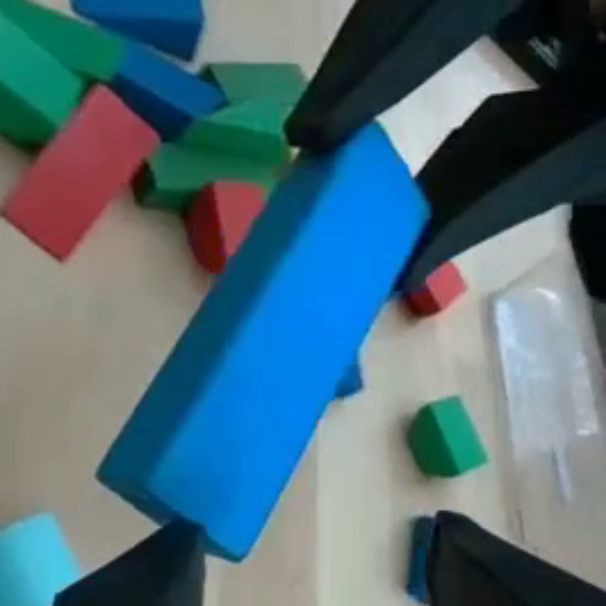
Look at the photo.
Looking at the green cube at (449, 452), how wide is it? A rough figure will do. 0.03 meters
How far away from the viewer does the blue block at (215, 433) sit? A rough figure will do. 0.11 meters
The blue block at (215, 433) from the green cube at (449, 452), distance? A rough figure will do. 0.26 meters
